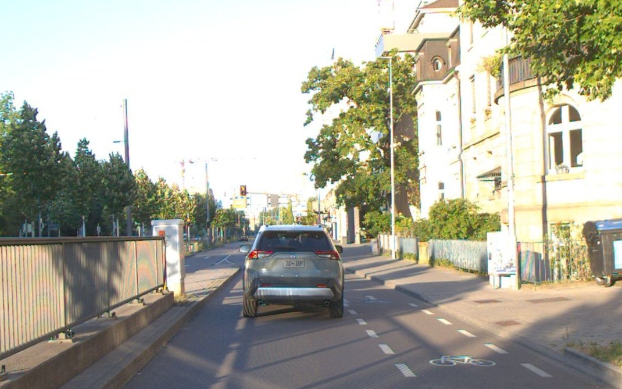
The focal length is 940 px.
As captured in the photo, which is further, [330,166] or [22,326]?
[330,166]

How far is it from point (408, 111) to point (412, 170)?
3.94 m

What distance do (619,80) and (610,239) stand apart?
472 inches

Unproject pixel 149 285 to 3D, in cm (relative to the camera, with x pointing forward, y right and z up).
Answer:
(1548, -268, -144)

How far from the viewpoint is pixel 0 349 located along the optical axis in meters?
7.10

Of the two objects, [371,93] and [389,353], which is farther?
[371,93]

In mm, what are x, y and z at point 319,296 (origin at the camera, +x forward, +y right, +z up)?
(16121, 142, -1681)

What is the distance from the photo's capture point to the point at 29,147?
35.1m

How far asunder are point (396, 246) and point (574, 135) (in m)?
19.3

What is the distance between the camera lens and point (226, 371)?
35.2ft

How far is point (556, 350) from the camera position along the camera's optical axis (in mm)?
12149

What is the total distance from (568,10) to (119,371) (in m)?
5.88

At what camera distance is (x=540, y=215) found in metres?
27.7

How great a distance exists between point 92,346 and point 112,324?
6.44 ft

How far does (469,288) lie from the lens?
2472cm

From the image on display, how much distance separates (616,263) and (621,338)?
8.82 metres

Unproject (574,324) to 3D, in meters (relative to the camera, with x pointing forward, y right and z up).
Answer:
(14.68, 4.10, -1.94)

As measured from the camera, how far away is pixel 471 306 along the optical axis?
63.8 feet

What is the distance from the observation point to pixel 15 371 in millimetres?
7626

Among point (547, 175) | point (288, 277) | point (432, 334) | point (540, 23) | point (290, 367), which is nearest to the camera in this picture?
point (540, 23)

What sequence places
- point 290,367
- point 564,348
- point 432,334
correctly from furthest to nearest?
point 432,334, point 564,348, point 290,367

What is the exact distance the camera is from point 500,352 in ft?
41.3

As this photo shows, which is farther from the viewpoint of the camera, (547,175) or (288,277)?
(547,175)
